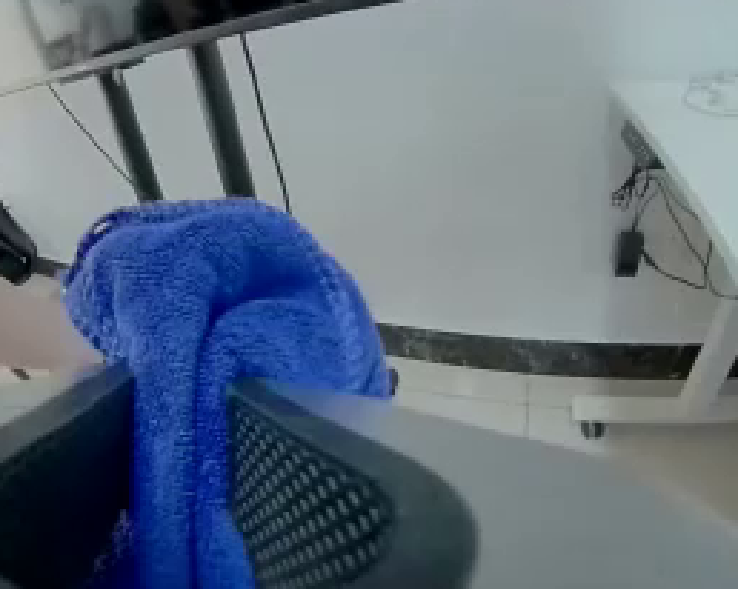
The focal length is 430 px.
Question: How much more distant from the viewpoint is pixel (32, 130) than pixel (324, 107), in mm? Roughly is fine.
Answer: From the viewpoint, pixel (32, 130) is farther than pixel (324, 107) by approximately 247mm.

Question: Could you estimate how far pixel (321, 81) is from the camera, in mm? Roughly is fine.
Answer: Relative to the camera, pixel (321, 81) sits at a depth of 851mm.

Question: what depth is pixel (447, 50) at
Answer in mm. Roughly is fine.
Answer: In camera coordinates, pixel (447, 50) has a depth of 767mm.

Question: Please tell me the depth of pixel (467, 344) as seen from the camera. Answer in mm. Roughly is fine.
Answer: The photo places pixel (467, 344) at a depth of 1265mm.

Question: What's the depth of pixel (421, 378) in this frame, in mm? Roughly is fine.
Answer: From the viewpoint of this photo, pixel (421, 378) is 1290mm away.

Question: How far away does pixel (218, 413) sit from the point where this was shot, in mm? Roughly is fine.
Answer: The distance from the camera to pixel (218, 413) is 106mm.

